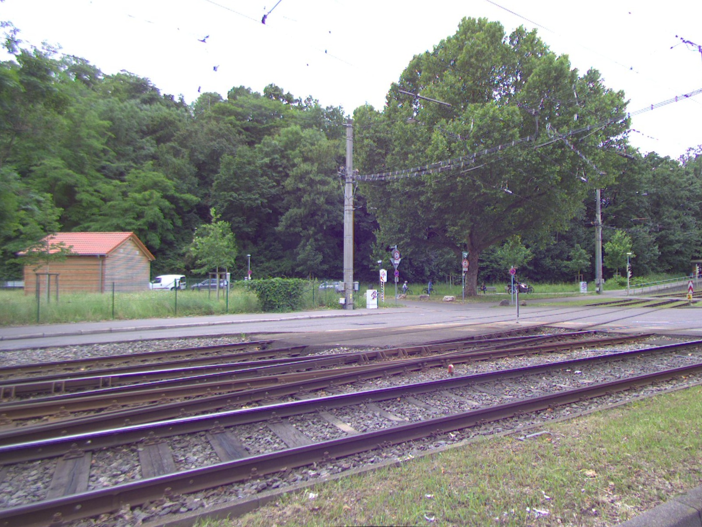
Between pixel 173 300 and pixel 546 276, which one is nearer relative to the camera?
pixel 173 300

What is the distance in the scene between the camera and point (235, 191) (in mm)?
50741

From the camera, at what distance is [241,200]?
169 ft

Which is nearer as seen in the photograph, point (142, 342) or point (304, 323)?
point (142, 342)

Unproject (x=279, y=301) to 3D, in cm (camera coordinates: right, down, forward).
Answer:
(-382, 194, 2355)

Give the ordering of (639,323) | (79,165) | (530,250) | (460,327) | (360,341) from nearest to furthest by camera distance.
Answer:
(360,341), (460,327), (639,323), (79,165), (530,250)

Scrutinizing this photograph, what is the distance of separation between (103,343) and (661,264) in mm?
70083

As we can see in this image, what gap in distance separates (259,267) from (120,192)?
1753 cm

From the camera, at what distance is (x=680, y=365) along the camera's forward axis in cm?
733

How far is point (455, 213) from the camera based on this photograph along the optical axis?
3144 centimetres

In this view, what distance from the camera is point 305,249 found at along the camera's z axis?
49342 mm

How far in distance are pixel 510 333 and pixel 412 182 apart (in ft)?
80.2

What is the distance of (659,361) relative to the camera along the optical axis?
820 cm

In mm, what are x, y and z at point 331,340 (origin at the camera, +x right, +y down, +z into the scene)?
(-479, 1791, 10585)

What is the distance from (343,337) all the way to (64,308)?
14.7 metres

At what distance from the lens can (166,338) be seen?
36.9 ft

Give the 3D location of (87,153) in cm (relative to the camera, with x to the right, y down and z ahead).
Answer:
(-3113, -1258, 5378)

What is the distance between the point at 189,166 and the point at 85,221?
1308 cm

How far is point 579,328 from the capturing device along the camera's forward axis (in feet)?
43.2

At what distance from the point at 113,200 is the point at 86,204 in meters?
5.24

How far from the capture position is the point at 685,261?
213ft

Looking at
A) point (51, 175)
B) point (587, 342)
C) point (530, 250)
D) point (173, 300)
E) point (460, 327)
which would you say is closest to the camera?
point (587, 342)
